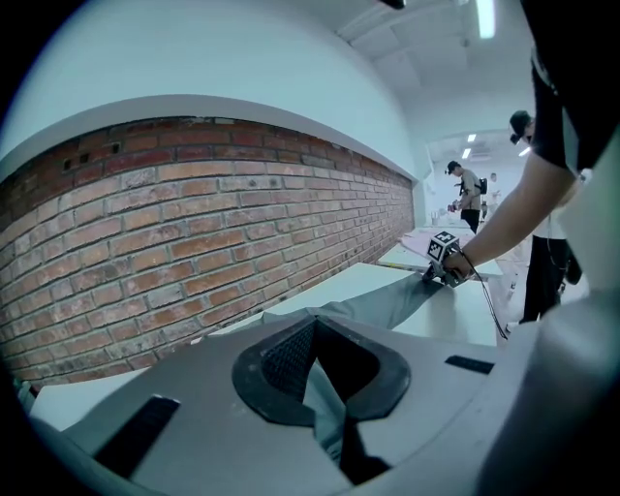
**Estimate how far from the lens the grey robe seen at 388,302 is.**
Somewhere near 0.403 m.

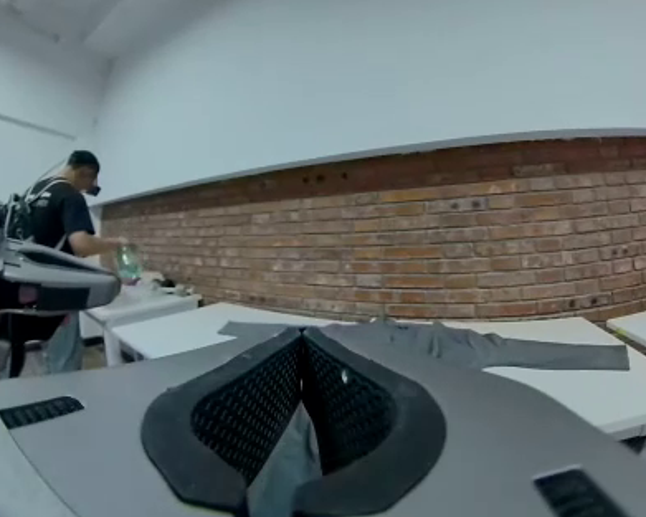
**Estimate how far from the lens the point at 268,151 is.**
Somewhere near 1.046 m.

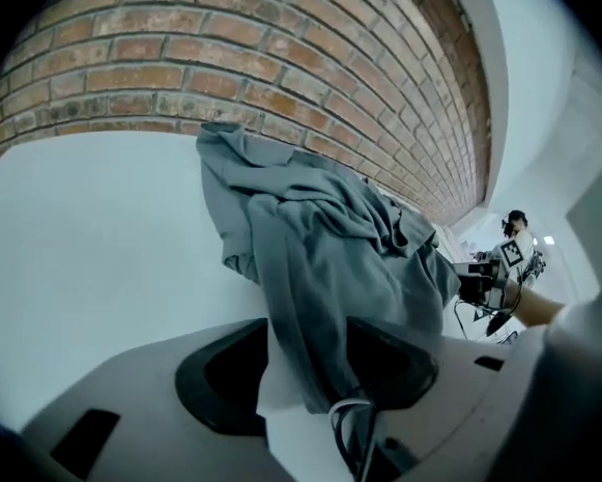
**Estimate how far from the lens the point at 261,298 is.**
Somewhere near 0.139 m.

